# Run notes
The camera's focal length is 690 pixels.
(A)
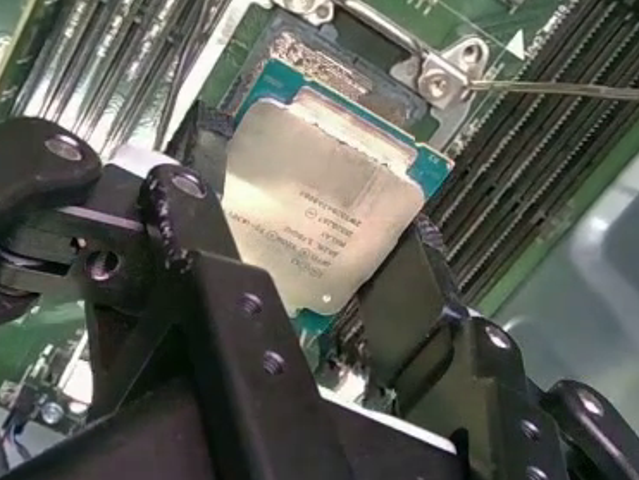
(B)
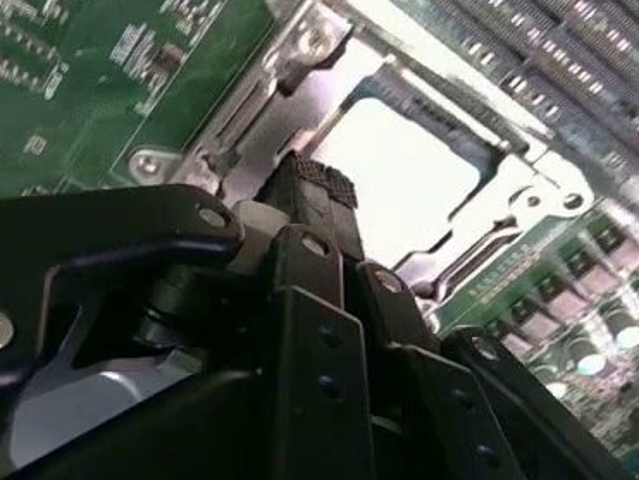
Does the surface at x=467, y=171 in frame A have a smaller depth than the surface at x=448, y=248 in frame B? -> no
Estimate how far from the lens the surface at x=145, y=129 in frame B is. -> roughly 16.5 centimetres
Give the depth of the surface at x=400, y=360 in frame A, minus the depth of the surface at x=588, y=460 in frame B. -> 2.9 centimetres
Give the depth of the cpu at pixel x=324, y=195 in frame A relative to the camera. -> roughly 14.6 centimetres
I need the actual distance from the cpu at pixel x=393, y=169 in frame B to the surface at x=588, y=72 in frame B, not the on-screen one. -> roughly 4.9 centimetres
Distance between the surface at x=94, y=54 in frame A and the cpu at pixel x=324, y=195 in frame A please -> roughly 8.8 centimetres
